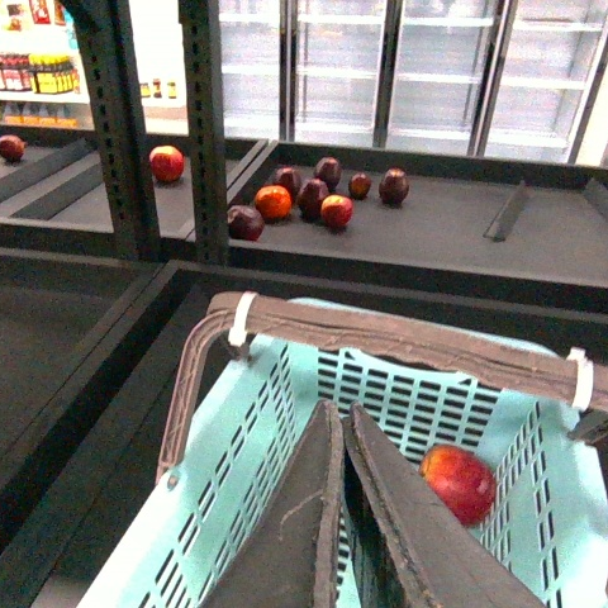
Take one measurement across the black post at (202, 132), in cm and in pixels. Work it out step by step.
Real size ≈ 5.5 cm
Edges: (189, 133), (224, 131)
Size in pixels = sqrt((224 - 189)^2 + (133 - 131)^2) = 35 px
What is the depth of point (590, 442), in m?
0.363
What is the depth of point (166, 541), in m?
0.327
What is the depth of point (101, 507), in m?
0.528
